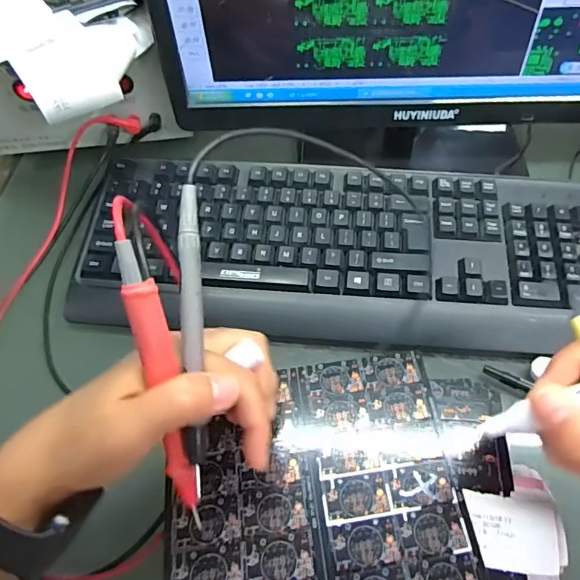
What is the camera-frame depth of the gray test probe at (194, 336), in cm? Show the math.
Opposite edges: (188, 182), (198, 491)
True span parallel to the image plane ≈ 14.5 cm
Apparent span = √((198 - 188)² + (491 - 182)²) = 309 px
Focal length ≈ 480 px
Distance from the camera = focal length × true span / apparent span = 480 × 14.5 / 309 = 22.5 cm
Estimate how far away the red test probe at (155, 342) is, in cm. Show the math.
Opposite edges: (153, 227), (192, 515)
True span parallel to the image plane ≈ 13.3 cm
Apparent span = √((192 - 153)² + (515 - 227)²) = 291 px
Distance from the camera = focal length × true span / apparent span = 480 × 13.3 / 291 = 21.9 cm
